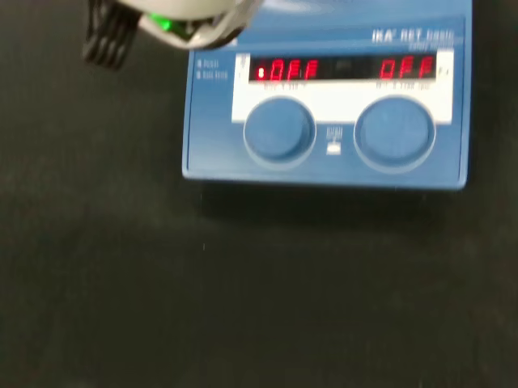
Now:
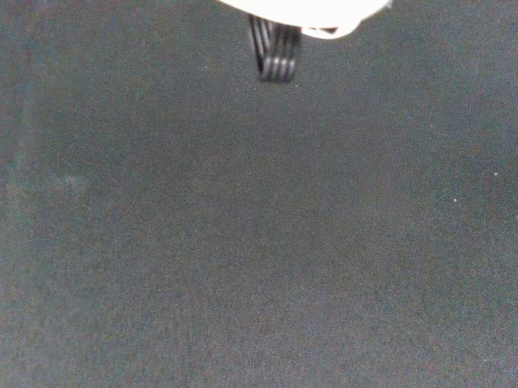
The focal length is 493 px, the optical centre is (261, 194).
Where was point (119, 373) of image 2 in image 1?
out of view
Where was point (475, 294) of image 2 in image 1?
out of view
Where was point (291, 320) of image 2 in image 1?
out of view
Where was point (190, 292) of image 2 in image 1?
out of view
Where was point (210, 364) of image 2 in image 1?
out of view
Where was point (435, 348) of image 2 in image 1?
out of view
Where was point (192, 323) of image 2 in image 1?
out of view
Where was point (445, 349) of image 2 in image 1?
out of view
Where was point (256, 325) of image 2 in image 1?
out of view
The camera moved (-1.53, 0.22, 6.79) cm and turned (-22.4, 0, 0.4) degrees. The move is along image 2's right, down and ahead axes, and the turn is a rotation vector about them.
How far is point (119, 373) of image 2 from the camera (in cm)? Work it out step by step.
In image 1: out of view, so can't triangulate
Depth ≈ 22.1 cm
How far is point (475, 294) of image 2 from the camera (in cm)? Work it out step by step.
In image 1: out of view, so can't triangulate
Depth ≈ 19.8 cm
